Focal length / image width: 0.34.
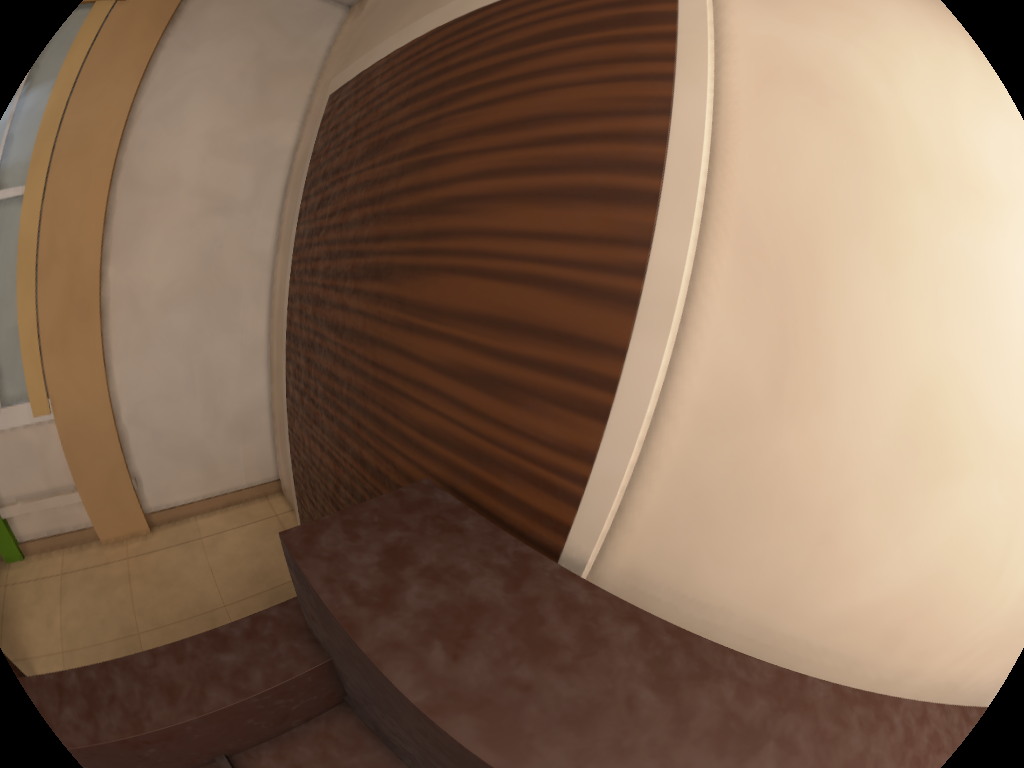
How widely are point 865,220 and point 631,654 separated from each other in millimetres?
638

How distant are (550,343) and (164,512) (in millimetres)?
2214

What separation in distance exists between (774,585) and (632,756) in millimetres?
336

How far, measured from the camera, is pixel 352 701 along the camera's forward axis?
18.97 inches

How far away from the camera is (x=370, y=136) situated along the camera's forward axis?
0.73 meters

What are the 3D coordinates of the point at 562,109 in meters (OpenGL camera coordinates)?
(0.079, 0.431, -0.422)

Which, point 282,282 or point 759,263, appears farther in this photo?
point 282,282

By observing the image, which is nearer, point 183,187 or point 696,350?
point 696,350

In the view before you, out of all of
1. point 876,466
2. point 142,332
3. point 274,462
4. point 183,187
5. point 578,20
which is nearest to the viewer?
point 876,466

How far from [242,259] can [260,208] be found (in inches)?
10.49

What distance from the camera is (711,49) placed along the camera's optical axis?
0.914 feet

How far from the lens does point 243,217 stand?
118.0cm

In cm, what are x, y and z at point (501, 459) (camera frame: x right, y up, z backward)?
(-1.8, -12.9, -58.2)

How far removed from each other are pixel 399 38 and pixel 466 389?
1088 millimetres

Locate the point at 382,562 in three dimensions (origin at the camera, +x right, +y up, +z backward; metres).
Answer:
(-0.181, -0.250, -0.419)

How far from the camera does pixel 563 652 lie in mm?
331

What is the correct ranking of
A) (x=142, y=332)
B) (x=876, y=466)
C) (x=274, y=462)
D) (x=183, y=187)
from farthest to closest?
(x=274, y=462)
(x=142, y=332)
(x=183, y=187)
(x=876, y=466)

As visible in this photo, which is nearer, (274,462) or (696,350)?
(696,350)

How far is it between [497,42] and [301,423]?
1.37 meters

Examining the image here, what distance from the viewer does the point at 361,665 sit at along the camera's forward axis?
1.000 ft

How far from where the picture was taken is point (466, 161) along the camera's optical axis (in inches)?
21.50

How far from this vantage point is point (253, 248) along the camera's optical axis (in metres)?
1.29

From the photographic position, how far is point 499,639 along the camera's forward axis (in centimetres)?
34.0
